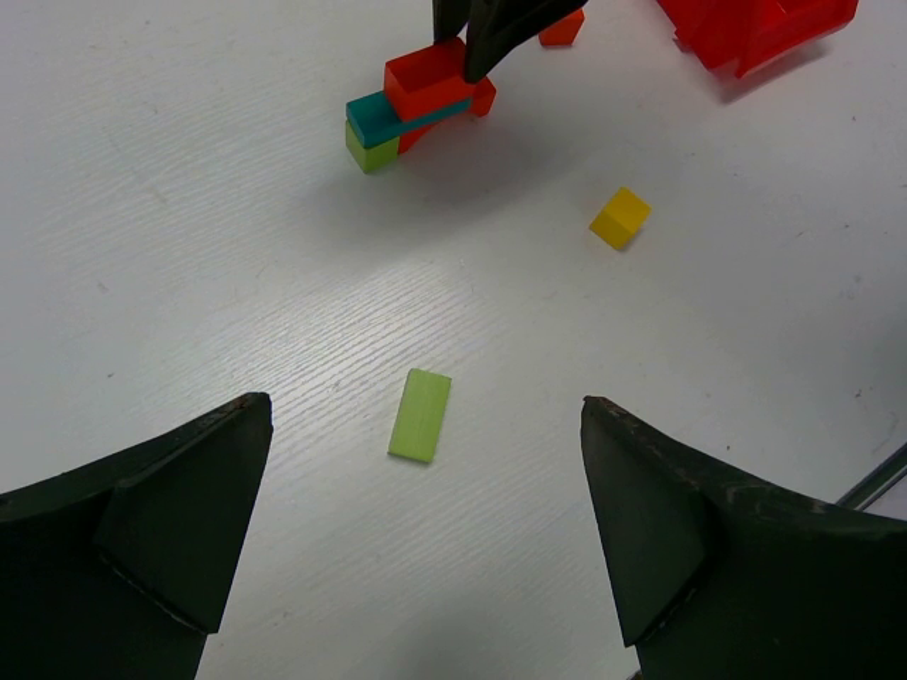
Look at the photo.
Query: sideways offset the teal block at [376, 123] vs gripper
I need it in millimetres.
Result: left by 36 millimetres
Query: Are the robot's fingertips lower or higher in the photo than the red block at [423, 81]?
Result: lower
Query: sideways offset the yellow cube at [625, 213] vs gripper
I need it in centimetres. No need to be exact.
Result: right by 12 centimetres
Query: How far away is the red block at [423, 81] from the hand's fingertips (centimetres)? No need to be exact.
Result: 23 centimetres
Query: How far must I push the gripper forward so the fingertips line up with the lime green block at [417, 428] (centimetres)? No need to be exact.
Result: 8 centimetres
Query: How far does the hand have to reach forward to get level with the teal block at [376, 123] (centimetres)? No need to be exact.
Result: 23 centimetres
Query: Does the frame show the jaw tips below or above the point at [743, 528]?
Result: above
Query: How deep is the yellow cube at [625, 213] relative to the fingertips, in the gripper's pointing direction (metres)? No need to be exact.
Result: 0.21 metres
